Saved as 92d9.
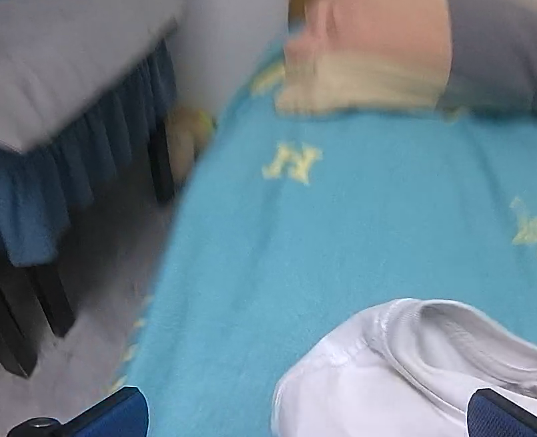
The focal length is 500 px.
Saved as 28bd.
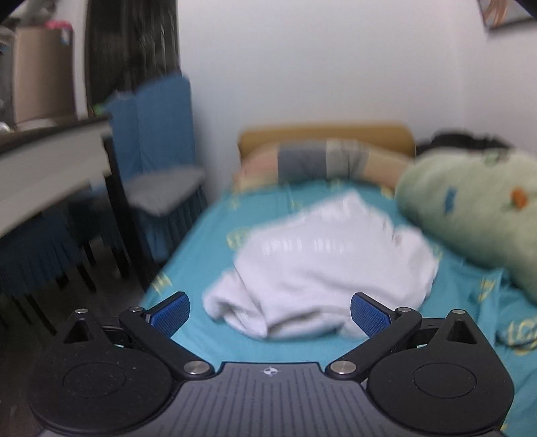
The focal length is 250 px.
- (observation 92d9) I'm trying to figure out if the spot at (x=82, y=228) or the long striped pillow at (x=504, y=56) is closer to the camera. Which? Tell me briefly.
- Looks like the long striped pillow at (x=504, y=56).
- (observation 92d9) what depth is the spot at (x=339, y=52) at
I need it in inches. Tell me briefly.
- Roughly 15.8 in from the viewpoint.
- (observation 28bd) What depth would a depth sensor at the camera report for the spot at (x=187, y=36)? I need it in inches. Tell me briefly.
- It's about 39.1 in away.
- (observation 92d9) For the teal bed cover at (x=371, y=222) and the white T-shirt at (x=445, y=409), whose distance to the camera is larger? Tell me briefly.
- The teal bed cover is the farther one.
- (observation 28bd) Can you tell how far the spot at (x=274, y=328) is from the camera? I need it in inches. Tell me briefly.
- The spot at (x=274, y=328) sits about 11.7 in away.
